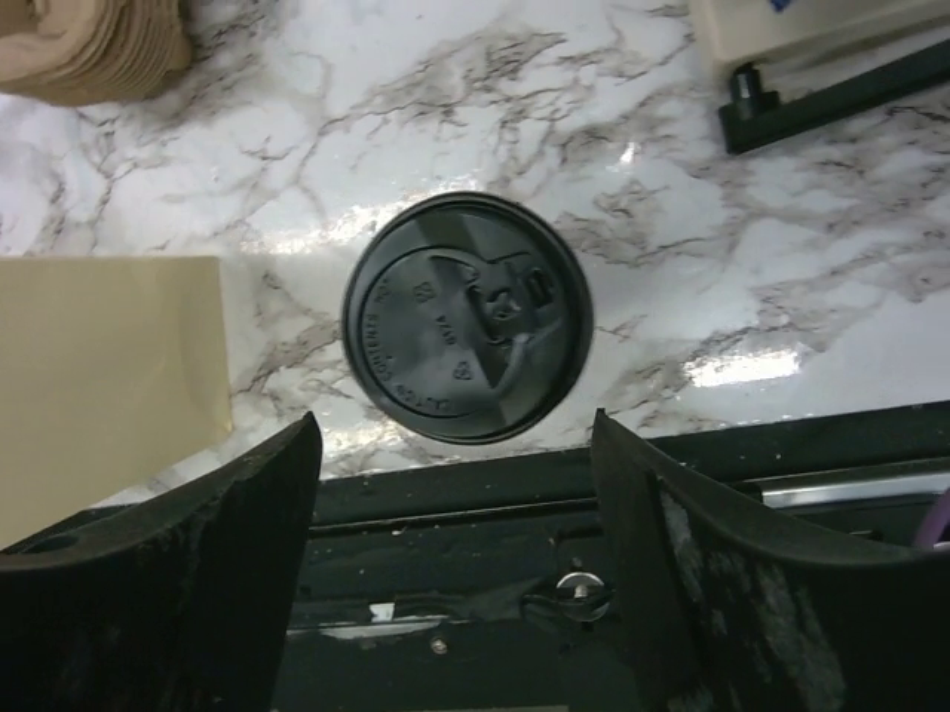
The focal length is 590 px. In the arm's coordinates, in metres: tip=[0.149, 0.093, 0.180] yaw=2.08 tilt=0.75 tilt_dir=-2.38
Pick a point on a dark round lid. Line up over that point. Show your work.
Dark round lid: at (469, 315)
Where the gripper would land: (495, 393)
Offset right in the image ≈ -0.008 m
Offset up in the image ≈ 0.026 m
Image right, in the arm's axes = (cos(yaw), sin(yaw)) = (cos(2.08), sin(2.08)) = (-0.487, 0.873)
Image up, in the arm's axes = (-sin(yaw), cos(yaw)) = (-0.873, -0.487)
Move = offset right × image right + offset up × image up = -0.008 × (-0.487, 0.873) + 0.026 × (-0.873, -0.487) = (-0.019, -0.020) m
Goal = tip + move = (0.149, 0.093) + (-0.019, -0.020) = (0.130, 0.073) m
Length of the move = √((-0.019)² + (-0.020)²) = 0.028 m
Lined up to begin with (within 0.02 m)? 0.028 ≥ 0.02, so no
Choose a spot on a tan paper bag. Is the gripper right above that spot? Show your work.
Tan paper bag: at (113, 364)
Where the gripper would land: (495, 393)
Offset right in the image ≈ -0.190 m
Offset up in the image ≈ 0.000 m
Image right, in the arm's axes = (cos(yaw), sin(yaw)) = (cos(2.08), sin(2.08)) = (-0.487, 0.873)
Image up, in the arm's axes = (-sin(yaw), cos(yaw)) = (-0.873, -0.487)
Move = offset right × image right + offset up × image up = -0.190 × (-0.487, 0.873) + 0.000 × (-0.873, -0.487) = (0.093, -0.166) m
Goal = tip + move = (0.149, 0.093) + (0.093, -0.166) = (0.242, -0.073) m
Length of the move = √(0.093² + (-0.166)²) = 0.190 m
Lined up (within 0.02 m)? 0.190 ≥ 0.02, so no
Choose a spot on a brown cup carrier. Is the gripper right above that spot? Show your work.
Brown cup carrier: at (70, 52)
Where the gripper would land: (495, 393)
Offset right in the image ≈ -0.189 m
Offset up in the image ≈ 0.135 m
Image right, in the arm's axes = (cos(yaw), sin(yaw)) = (cos(2.08), sin(2.08)) = (-0.487, 0.873)
Image up, in the arm's axes = (-sin(yaw), cos(yaw)) = (-0.873, -0.487)
Move = offset right × image right + offset up × image up = -0.189 × (-0.487, 0.873) + 0.135 × (-0.873, -0.487) = (-0.026, -0.231) m
Goal = tip + move = (0.149, 0.093) + (-0.026, -0.231) = (0.123, -0.138) m
Length of the move = √((-0.026)² + (-0.231)²) = 0.232 m
Lined up (within 0.02 m)? 0.232 ≥ 0.02, so no
